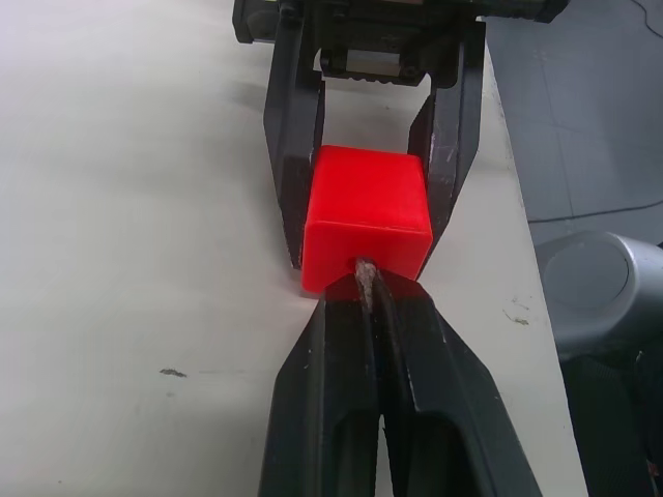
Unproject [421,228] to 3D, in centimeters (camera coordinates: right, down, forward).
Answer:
(2.1, -0.5, 9.7)

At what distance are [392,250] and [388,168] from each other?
0.076ft

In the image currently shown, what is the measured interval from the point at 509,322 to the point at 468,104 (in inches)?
2.53

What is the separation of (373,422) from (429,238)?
0.164ft

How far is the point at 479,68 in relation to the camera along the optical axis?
10.8 cm

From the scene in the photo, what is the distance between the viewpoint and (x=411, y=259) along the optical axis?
0.102 metres

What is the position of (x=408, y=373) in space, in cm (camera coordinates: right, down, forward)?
(1.2, 1.9, 6.2)

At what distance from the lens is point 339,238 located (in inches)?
3.87

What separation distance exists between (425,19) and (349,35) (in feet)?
0.072

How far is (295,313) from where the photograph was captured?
115 millimetres

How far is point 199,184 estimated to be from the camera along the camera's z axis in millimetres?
131

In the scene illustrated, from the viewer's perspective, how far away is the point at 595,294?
0.323m

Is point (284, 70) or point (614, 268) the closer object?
point (284, 70)

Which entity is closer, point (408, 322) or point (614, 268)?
point (408, 322)

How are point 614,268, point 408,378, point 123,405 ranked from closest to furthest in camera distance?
1. point 408,378
2. point 123,405
3. point 614,268

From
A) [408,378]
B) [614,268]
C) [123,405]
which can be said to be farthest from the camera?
[614,268]

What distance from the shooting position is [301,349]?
6.9cm

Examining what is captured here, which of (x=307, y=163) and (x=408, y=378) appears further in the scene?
(x=307, y=163)

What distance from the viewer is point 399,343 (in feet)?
0.218

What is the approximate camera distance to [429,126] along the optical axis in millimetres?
110

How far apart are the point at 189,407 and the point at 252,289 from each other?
0.114 ft

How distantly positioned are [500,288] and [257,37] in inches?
4.45

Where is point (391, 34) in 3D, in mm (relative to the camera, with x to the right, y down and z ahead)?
(17, -62, 118)
